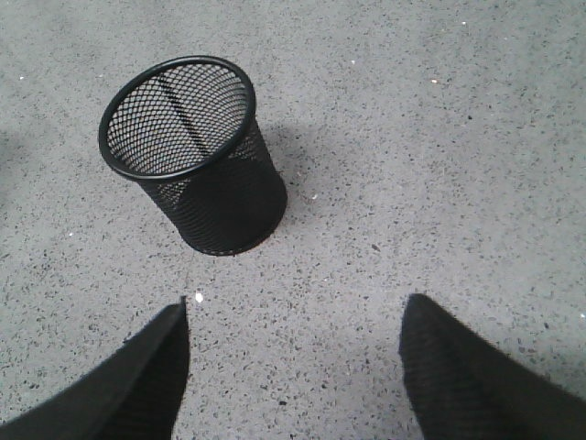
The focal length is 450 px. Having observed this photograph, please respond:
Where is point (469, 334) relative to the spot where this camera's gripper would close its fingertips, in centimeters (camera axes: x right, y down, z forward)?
(3.4, -0.7, -2.6)

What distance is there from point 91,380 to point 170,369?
2.0 cm

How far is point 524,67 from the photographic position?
33.5cm

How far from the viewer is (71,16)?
504mm

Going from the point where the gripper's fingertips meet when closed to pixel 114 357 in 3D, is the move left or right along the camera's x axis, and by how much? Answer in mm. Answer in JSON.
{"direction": "left", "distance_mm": 35}

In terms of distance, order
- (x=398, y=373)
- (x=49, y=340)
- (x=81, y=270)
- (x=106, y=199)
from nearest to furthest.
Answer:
(x=398, y=373) < (x=49, y=340) < (x=81, y=270) < (x=106, y=199)

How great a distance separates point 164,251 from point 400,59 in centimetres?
23.9

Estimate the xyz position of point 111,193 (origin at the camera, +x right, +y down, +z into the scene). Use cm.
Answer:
(-14.4, -1.3, 35.1)

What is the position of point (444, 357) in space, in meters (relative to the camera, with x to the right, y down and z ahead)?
(0.029, 0.028, 0.087)

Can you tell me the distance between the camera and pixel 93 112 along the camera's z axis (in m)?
0.407

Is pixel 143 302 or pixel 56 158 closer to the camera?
pixel 143 302

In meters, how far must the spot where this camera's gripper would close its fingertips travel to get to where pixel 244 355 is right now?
0.158

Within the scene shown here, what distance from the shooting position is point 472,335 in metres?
0.091

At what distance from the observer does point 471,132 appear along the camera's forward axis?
31.3cm

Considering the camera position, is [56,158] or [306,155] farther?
[56,158]

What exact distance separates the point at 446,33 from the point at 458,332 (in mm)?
340

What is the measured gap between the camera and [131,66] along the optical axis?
43.4 cm

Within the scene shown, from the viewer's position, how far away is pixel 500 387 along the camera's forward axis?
0.072m

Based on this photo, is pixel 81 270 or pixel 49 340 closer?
pixel 49 340

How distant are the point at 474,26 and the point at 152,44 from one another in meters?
0.298

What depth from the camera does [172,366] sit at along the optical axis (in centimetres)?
9.7

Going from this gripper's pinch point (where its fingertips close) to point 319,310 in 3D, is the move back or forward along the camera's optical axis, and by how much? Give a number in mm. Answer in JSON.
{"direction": "forward", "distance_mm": 151}

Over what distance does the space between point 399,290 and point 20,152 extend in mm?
346

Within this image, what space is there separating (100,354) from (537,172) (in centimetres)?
29.7

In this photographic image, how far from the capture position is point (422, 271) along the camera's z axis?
0.878 feet

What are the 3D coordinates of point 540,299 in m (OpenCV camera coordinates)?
(0.133, 0.048, 0.246)

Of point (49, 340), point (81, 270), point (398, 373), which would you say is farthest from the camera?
point (81, 270)
